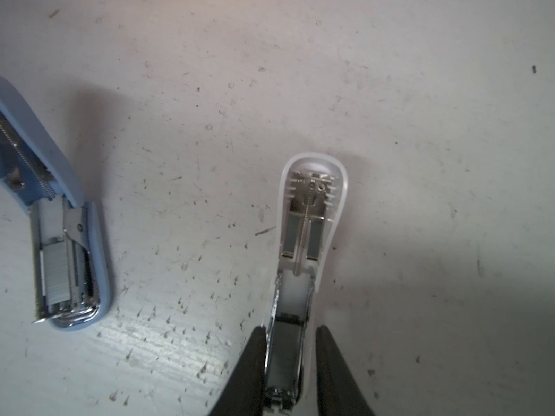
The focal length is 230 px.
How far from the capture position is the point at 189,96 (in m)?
0.144

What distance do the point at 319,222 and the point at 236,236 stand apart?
0.047 m

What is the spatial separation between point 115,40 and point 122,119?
52mm

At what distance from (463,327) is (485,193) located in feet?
0.238

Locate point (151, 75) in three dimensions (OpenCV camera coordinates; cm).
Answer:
(-7.7, -7.6, 14.7)

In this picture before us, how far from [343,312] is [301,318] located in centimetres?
2.8

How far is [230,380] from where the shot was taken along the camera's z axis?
69mm

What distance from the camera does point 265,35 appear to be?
5.95 inches

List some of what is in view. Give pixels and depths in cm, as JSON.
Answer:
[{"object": "white stapler", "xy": [305, 231], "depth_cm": 10.9}, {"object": "staple strip", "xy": [55, 269], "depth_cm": 11.4}]

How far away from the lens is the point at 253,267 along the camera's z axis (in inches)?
4.98

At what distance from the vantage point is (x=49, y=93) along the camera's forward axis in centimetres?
14.6

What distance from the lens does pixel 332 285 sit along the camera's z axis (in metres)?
0.124

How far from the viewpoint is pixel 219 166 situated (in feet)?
0.448

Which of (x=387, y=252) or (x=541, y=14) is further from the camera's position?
(x=541, y=14)

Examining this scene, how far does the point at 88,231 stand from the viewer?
0.408 feet

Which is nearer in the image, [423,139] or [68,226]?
[68,226]

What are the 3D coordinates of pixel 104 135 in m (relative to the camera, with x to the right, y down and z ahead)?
(-0.100, -0.039, 0.141)
